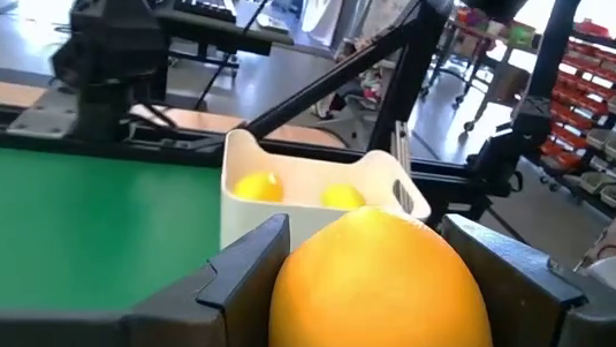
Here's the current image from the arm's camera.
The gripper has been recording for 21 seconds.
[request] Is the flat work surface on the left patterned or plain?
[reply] It is plain, with no visible pattern.
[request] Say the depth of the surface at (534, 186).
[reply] 300.7 cm
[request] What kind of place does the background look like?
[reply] It looks like a workshop or lab with shelves and equipment.
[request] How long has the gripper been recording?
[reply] 21 seconds
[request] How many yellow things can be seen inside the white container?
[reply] Two
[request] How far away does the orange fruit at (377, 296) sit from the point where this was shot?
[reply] 6.8 cm
